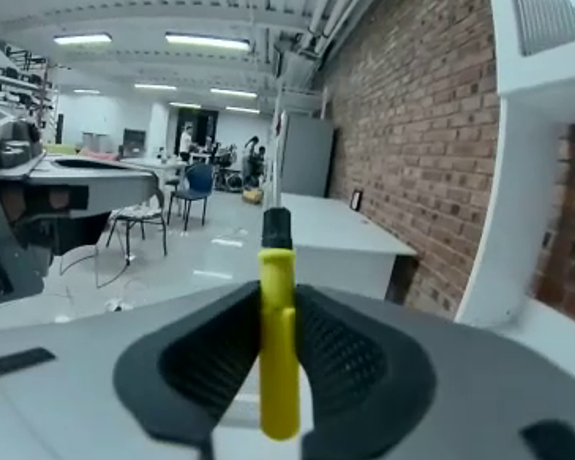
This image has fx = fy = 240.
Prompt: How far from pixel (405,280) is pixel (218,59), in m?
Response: About 4.542 m.

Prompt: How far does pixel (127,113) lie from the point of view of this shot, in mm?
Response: About 3912 mm from the camera.

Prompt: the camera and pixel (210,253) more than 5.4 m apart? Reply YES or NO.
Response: NO

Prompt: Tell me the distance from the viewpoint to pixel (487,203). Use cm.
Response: Close to 68.7 cm.

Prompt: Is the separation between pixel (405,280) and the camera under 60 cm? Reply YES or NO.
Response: NO

